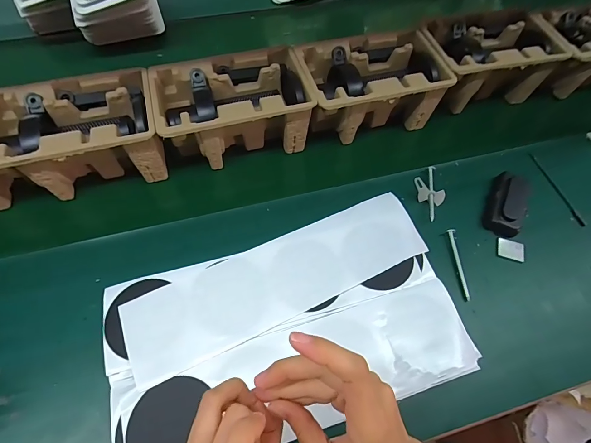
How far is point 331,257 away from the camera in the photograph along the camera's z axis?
45.1 centimetres

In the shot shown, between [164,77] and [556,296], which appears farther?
[164,77]

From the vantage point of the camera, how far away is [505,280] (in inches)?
18.48

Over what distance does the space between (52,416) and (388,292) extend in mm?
410

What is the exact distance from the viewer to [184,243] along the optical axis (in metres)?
0.504

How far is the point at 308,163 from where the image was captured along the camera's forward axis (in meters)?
0.612

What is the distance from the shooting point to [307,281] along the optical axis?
0.437 meters

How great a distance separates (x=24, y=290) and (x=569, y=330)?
700 millimetres

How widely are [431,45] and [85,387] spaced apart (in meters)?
0.695

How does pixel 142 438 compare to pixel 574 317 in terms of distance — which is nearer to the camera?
pixel 142 438

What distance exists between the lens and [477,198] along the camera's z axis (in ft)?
1.785

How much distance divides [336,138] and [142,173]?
0.321m

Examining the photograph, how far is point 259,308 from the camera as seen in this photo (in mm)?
422

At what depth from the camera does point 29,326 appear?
41.9cm

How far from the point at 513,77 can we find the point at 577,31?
18.1 cm

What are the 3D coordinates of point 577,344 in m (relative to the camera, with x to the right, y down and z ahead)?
(0.359, 0.157, 0.437)

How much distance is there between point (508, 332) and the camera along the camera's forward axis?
0.433 meters

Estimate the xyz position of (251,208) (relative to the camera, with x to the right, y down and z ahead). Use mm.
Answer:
(-66, -19, 514)

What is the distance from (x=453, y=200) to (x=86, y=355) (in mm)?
539

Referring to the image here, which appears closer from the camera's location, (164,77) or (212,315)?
(212,315)

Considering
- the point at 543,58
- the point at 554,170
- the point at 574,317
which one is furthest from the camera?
the point at 554,170

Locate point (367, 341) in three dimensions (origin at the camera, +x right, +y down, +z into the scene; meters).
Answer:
(0.087, 0.146, 0.417)

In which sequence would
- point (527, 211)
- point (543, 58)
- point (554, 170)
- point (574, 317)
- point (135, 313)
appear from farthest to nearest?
1. point (554, 170)
2. point (543, 58)
3. point (527, 211)
4. point (574, 317)
5. point (135, 313)
